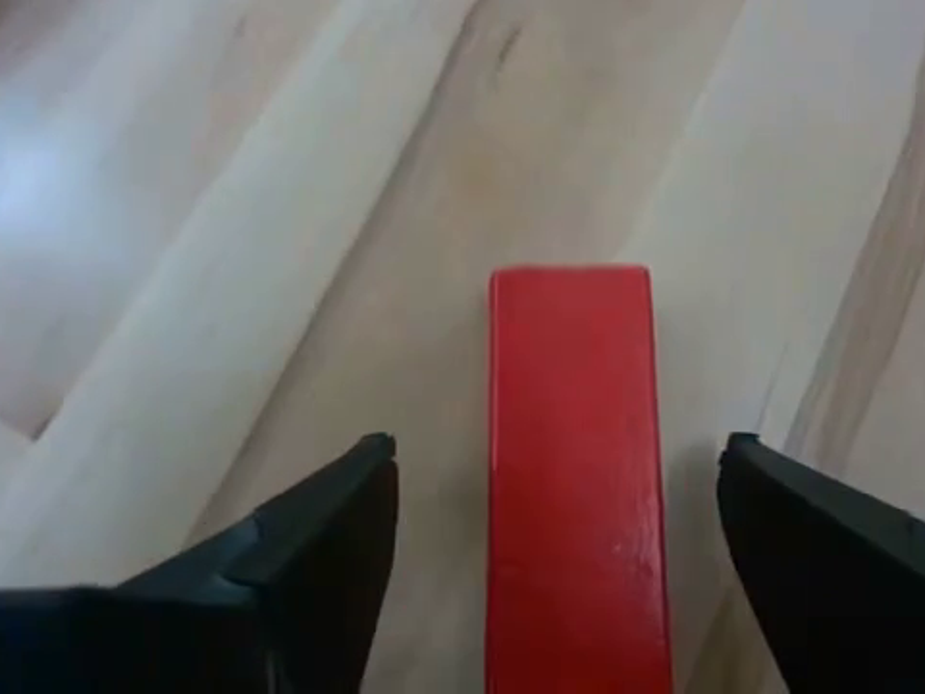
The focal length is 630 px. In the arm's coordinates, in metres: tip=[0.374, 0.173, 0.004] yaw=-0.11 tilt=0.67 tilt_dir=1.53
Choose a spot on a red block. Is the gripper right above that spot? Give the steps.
Red block: pixel (579, 617)
Going straight down, the gripper lands at: (562, 461)
Offset right in the image ≈ 0.002 m
Offset up in the image ≈ -0.025 m
Image right, in the arm's axes = (cos(yaw), sin(yaw)) = (cos(-0.11), sin(-0.11)) = (0.994, -0.110)
Image up, in the arm's axes = (-sin(yaw), cos(yaw)) = (0.110, 0.994)
Move = offset right * image right + offset up * image up = 0.002 * (0.994, -0.110) + (-0.025) * (0.110, 0.994) = (-0.001, -0.025) m
New position = tip + move = (0.374, 0.173) + (-0.001, -0.025) = (0.373, 0.148) m
Length of the move = sqrt((-0.001)^2 + (-0.025)^2) = 0.025 m
Lined up (within 0.02 m)? 0.025 >= 0.02, so no
